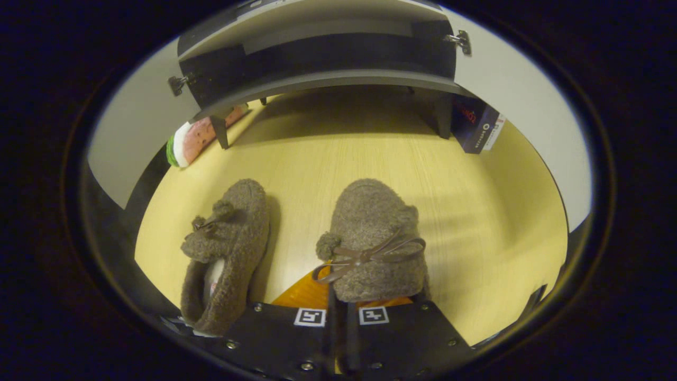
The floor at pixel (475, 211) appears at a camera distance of 16.2 centimeters.
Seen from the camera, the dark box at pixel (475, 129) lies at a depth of 17.5 centimeters.
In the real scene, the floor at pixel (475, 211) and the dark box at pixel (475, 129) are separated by 13.9 centimeters, point to point.
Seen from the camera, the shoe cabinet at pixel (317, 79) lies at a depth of 16.7 centimeters.
